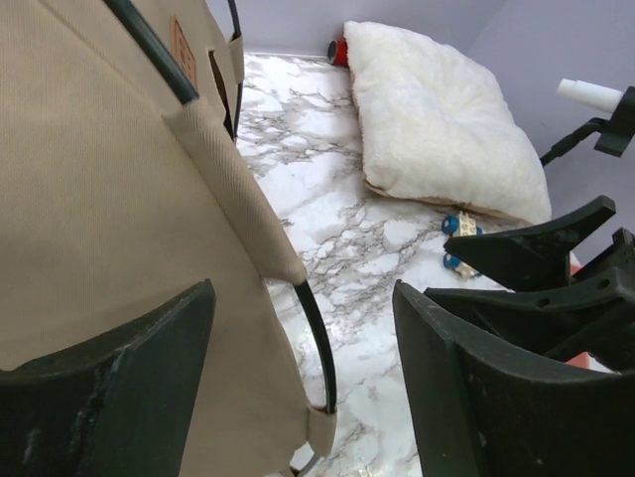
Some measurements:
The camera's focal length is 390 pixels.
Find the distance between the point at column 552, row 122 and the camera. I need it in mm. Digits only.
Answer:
779
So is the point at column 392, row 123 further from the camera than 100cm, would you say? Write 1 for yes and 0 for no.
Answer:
0
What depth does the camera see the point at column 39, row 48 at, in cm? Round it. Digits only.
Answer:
11
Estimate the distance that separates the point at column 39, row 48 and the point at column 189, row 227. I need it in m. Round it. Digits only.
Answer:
0.07
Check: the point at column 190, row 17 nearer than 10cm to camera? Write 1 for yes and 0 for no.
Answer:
0
